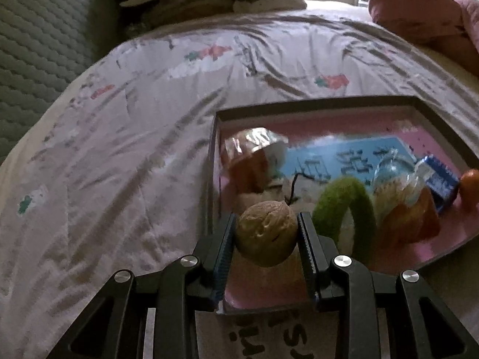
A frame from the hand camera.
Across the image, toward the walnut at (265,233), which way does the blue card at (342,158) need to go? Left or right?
left
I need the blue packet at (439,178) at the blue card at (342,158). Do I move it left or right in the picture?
left
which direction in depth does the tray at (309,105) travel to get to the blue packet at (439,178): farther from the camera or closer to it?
closer
